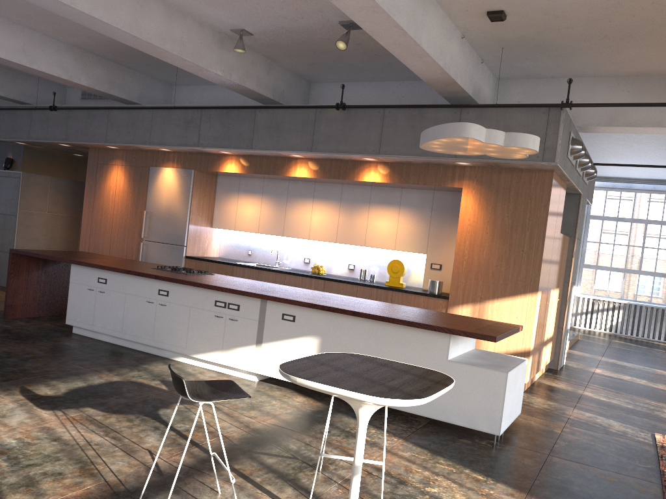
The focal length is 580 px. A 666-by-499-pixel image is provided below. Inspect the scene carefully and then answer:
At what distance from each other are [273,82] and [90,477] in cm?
602

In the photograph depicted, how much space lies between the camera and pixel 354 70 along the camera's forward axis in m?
8.03

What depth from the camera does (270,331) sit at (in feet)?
19.7

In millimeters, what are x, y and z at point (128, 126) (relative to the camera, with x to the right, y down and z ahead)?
(-3694, -2189, 9282)

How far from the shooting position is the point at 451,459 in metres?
4.54

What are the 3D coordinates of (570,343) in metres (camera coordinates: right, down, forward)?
(4.21, 1.61, 11.36)

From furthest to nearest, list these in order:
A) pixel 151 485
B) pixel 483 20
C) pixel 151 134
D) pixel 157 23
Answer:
pixel 151 134 > pixel 157 23 > pixel 483 20 > pixel 151 485

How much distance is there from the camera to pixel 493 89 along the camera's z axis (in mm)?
7613

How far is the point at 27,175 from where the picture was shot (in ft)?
34.8

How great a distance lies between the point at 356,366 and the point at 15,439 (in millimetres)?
2552

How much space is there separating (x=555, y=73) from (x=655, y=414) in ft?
14.0

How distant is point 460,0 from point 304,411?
13.4 ft

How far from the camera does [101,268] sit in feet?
23.0

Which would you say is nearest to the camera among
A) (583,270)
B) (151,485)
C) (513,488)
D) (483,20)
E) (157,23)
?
(151,485)

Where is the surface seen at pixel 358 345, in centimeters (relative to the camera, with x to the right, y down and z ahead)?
(1, 81, 554)

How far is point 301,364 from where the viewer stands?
9.97 ft

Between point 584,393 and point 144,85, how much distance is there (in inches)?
328

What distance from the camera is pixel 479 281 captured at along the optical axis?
715cm

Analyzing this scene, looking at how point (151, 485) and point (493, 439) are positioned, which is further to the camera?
point (493, 439)

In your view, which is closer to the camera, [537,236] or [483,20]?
[483,20]

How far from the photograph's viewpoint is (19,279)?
7.94 metres

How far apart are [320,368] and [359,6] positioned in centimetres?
301

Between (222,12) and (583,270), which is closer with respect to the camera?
(222,12)
